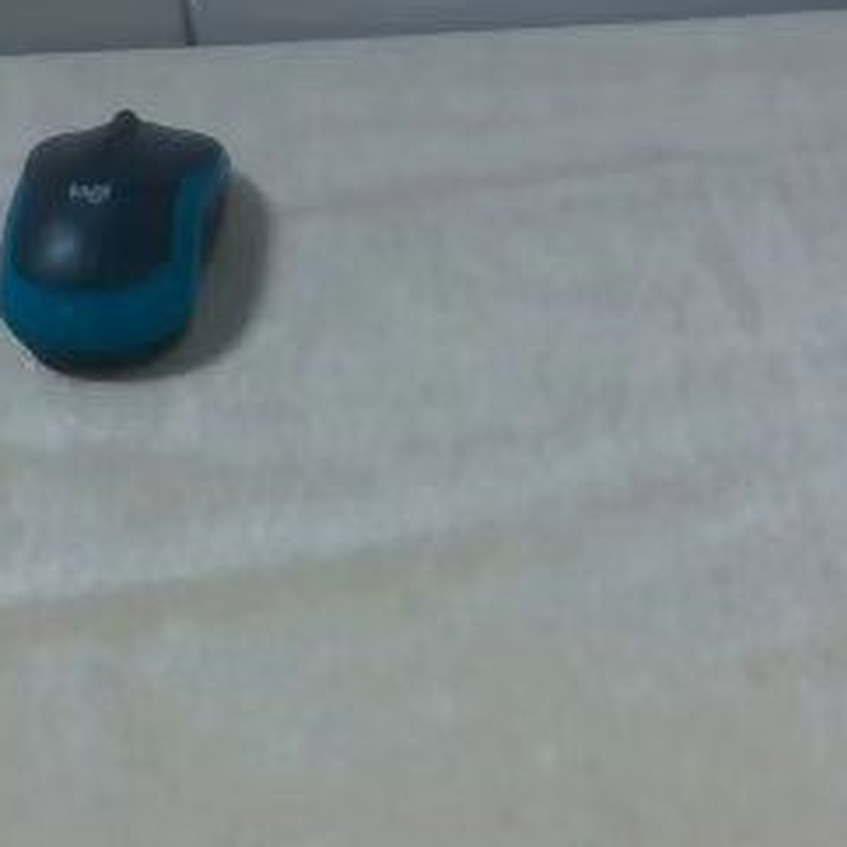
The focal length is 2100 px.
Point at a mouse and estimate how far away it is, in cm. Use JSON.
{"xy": [113, 208], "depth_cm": 55.0}
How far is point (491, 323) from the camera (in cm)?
56.6
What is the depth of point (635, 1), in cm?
66.5
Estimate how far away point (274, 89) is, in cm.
65.3
